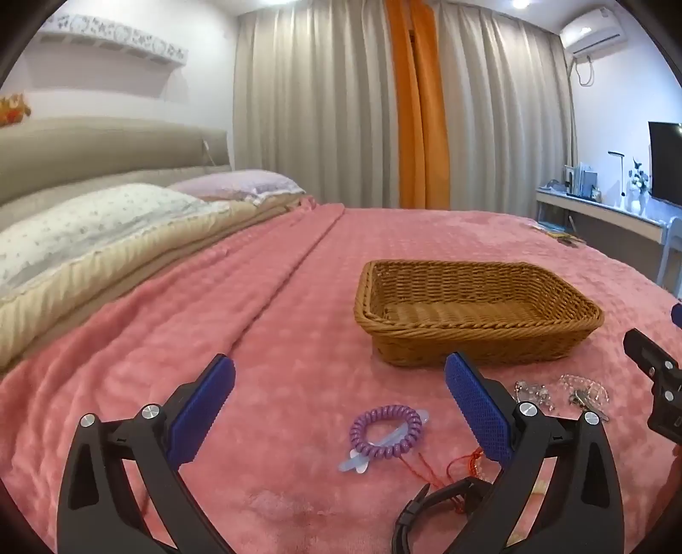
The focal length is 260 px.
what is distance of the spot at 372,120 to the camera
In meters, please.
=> 1.731 m
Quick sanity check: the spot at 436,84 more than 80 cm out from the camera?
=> yes
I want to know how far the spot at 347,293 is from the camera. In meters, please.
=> 0.410 m
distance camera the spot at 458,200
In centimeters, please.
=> 192.1 cm
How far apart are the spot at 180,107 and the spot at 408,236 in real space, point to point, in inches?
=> 64.6 in
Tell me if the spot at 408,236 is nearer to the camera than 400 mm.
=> no
